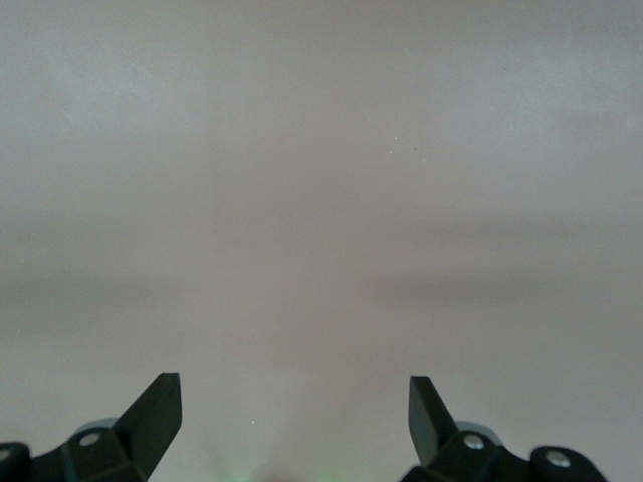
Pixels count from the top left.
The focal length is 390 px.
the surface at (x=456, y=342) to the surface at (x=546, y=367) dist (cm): 15.2
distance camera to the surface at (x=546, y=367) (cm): 60.6
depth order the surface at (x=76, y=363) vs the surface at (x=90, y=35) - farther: surface at (x=76, y=363)
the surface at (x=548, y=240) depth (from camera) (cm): 55.7
